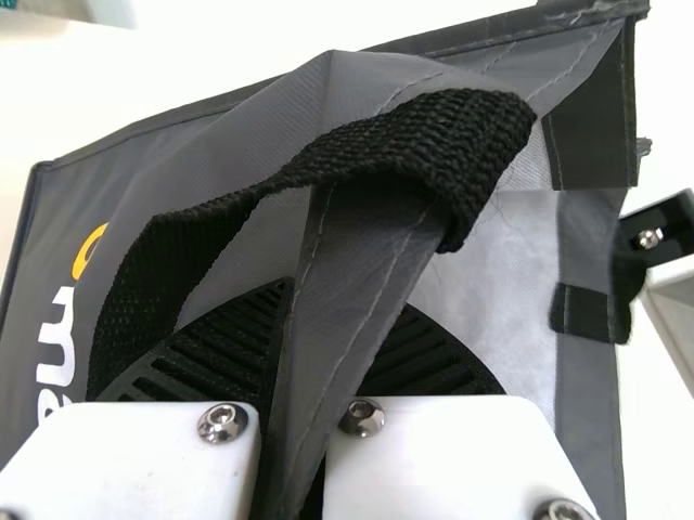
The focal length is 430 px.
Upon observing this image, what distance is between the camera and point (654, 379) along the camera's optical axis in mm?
380

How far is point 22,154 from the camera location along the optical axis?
50.0cm

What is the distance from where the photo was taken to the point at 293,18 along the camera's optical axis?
1.746 feet

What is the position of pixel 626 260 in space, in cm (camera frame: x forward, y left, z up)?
(28.1, -18.5, -0.1)

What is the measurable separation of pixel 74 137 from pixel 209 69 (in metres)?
0.199

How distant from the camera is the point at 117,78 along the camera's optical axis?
620mm

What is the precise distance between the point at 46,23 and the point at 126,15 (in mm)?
134

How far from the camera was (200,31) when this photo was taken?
23.96 inches

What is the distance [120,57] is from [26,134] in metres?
0.203

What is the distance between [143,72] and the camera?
25.70 inches

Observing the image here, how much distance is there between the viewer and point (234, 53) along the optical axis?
1.886ft

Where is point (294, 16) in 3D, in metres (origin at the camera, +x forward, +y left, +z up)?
(0.532, 0.067, 0.305)

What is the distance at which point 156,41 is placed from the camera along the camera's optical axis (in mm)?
658

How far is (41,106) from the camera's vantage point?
53.7cm

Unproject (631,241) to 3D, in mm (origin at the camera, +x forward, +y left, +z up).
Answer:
(281, -189, 12)
